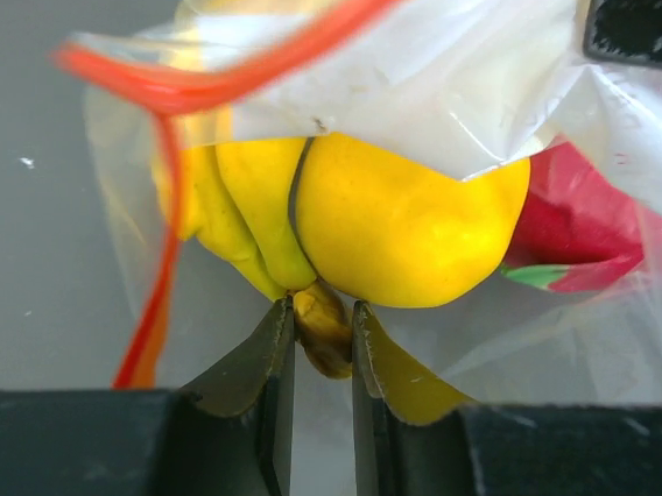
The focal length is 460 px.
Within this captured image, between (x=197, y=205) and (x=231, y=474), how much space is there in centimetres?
9.9

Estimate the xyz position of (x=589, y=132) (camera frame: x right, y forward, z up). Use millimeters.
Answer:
(52, 93, 23)

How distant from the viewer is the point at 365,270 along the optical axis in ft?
0.42

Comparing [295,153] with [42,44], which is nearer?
[295,153]

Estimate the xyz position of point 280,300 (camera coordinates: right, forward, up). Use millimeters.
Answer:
(-16, 141, -16)

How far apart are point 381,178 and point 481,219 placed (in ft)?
0.10

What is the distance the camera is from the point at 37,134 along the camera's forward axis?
0.21 metres

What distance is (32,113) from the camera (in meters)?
0.21

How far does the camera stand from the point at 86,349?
7.56 inches

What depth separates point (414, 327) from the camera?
0.22 meters

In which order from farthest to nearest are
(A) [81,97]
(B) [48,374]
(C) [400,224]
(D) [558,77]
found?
(A) [81,97] → (B) [48,374] → (C) [400,224] → (D) [558,77]

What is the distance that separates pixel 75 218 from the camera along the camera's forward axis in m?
0.20

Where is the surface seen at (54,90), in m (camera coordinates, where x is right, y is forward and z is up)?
(-0.133, 0.215, 0.076)

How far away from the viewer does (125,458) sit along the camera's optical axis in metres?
0.03

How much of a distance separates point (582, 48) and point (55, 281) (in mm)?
208

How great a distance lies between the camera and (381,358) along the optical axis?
96 millimetres

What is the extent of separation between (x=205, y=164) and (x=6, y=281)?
127 mm

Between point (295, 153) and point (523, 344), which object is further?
point (523, 344)

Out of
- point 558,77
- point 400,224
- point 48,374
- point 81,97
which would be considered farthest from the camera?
point 81,97

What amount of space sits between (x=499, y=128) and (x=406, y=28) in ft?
0.10

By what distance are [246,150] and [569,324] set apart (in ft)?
0.61

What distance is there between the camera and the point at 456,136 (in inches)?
4.10

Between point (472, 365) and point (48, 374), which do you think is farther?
point (472, 365)
